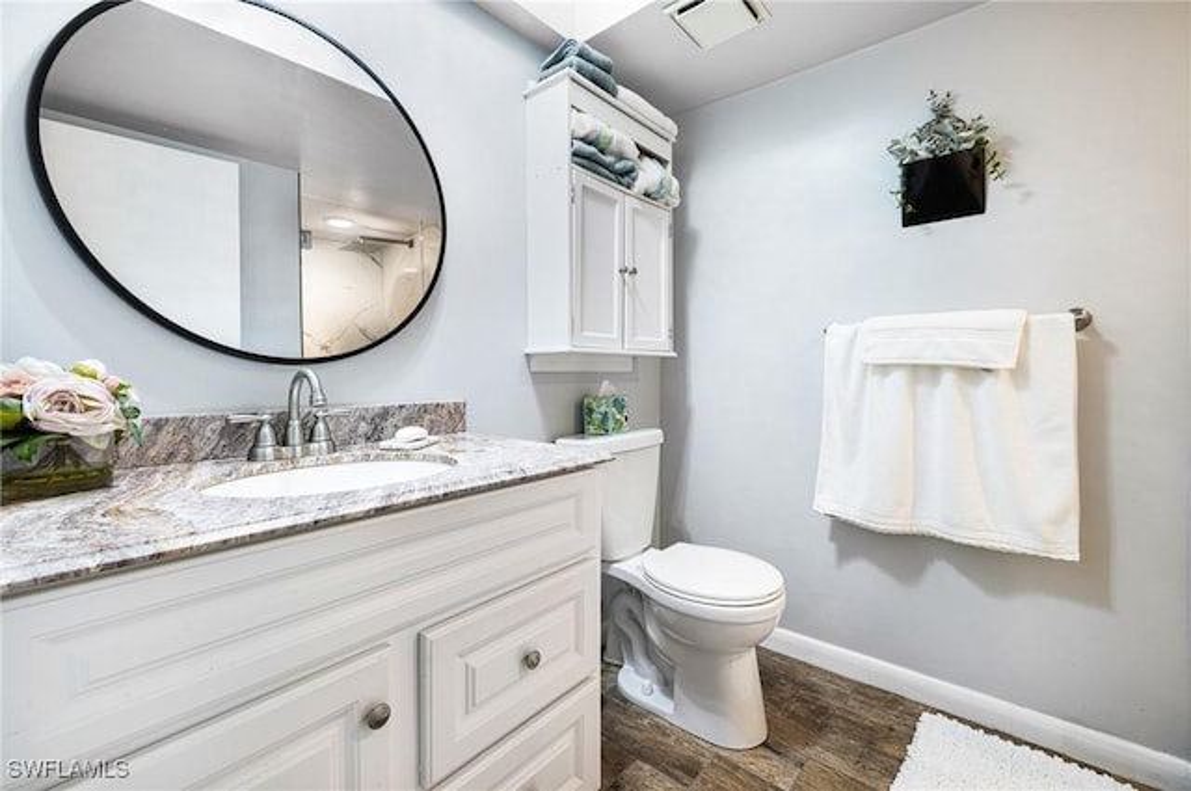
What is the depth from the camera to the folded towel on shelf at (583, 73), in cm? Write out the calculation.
Edge pixels: (541, 72), (618, 90)
True span parallel to the image plane ≈ 24.4 cm
Span in pixels = √((618 - 541)² + (90 - 72)²) = 79 px
Focal length ≈ 500 px
Depth = focal length × true span / span in pixels = 500 × 24.4 / 79 = 154.4 cm
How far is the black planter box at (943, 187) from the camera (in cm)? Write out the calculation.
Edge pixels: (899, 194), (987, 179)
True span parallel to the image plane ≈ 27.2 cm
Span in pixels = √((987 - 899)² + (194 - 179)²) = 89 px
Depth = focal length × true span / span in pixels = 500 × 27.2 / 89 = 152.8 cm
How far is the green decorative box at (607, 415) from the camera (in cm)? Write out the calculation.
Edge pixels: (582, 415), (627, 415)
True span parallel to the image plane ≈ 16.1 cm
Span in pixels = 627 - 582 = 45 px
Depth = focal length × true span / span in pixels = 500 × 16.1 / 45 = 178.9 cm
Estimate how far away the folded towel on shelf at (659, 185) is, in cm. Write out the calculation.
Edge pixels: (632, 182), (681, 200)
True span parallel to the image plane ≈ 18.3 cm
Span in pixels = √((681 - 632)² + (200 - 182)²) = 52 px
Depth = focal length × true span / span in pixels = 500 × 18.3 / 52 = 176.0 cm
